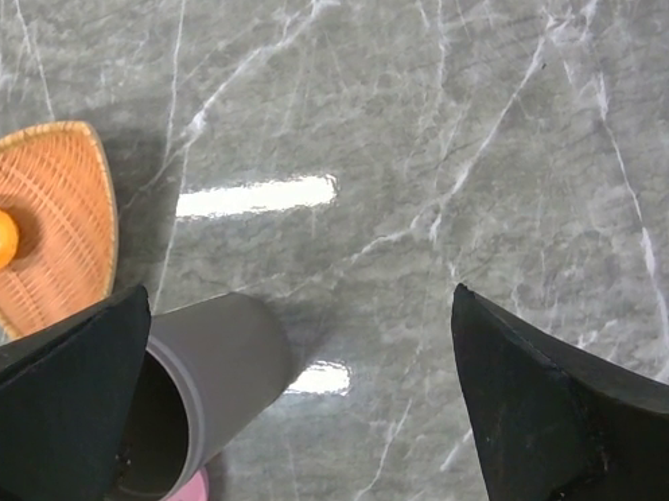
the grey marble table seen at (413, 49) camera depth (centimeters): 39.5
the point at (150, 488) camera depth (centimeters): 31.5
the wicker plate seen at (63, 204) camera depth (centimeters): 47.6
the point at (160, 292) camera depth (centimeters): 46.6
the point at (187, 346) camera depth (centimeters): 31.2
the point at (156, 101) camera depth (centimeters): 45.4
